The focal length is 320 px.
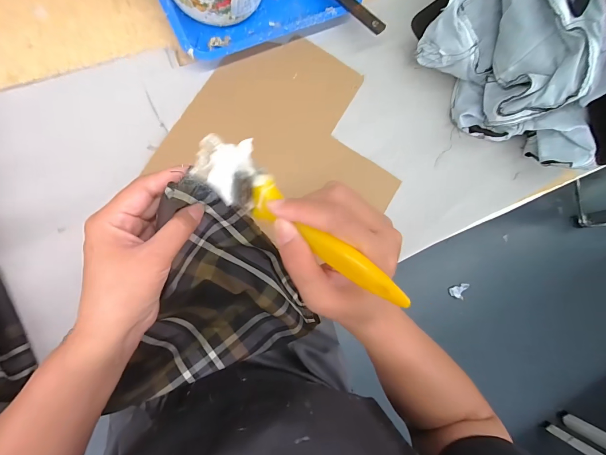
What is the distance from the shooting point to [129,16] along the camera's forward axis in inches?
17.24

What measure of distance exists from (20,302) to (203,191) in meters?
0.328

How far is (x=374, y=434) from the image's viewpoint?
280mm

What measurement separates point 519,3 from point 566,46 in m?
0.080

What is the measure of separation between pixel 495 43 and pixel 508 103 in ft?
0.308

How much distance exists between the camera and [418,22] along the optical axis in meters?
0.505

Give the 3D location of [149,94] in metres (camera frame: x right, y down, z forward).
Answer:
(-0.210, -0.182, 0.435)

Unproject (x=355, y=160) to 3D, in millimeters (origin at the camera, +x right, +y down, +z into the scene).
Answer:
(81, -104, 491)

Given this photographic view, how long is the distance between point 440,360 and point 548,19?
16.52 inches

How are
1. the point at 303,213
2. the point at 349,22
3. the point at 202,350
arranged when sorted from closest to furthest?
the point at 303,213
the point at 202,350
the point at 349,22

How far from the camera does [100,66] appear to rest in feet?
1.411

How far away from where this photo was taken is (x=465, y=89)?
49.6 centimetres

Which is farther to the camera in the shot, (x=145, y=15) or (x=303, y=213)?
(x=145, y=15)

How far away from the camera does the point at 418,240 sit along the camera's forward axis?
1.729 ft

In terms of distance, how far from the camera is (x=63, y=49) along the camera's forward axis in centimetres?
42.4

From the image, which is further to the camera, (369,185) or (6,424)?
(369,185)

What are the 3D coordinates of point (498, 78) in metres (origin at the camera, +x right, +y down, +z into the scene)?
(0.269, -0.205, 0.439)

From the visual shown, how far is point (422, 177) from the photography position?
0.510m

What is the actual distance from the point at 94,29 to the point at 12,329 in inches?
15.52

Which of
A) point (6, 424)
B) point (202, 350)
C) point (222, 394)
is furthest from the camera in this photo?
point (222, 394)

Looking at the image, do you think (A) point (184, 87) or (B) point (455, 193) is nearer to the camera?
(A) point (184, 87)

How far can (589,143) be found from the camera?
1.484ft
